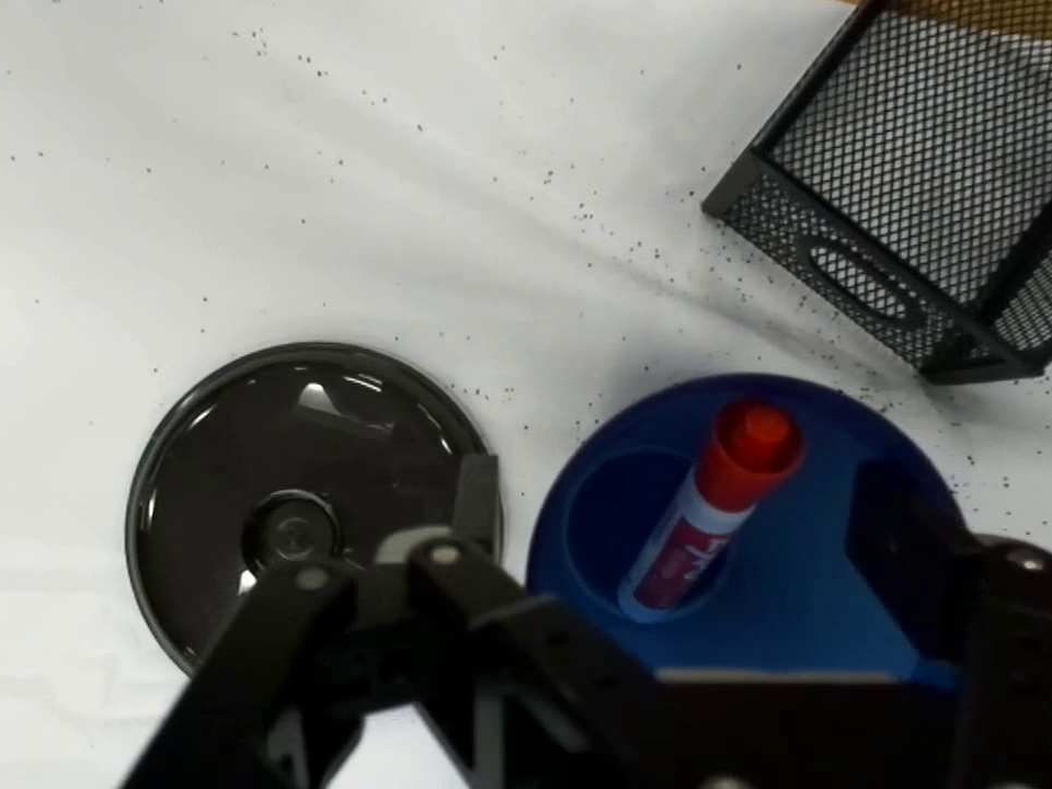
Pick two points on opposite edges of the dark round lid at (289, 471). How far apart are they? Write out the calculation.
Real size ≈ 11.2 cm
Endpoints: (128, 564), (437, 387)
Size in pixels = √((437 − 128)² + (564 − 387)²) = 356 px
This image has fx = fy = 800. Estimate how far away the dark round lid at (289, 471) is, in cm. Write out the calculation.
Distance from the camera = focal length × real size ÷ size in pixels = 800 × 11.2 ÷ 356 = 25.2 cm
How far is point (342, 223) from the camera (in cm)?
26.6
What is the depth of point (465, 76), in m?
0.268
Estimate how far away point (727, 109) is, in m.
0.269
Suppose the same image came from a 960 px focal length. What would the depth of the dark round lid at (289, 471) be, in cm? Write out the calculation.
Distance from the camera = focal length × real size ÷ size in pixels = 960 × 11.2 ÷ 356 = 30.2 cm
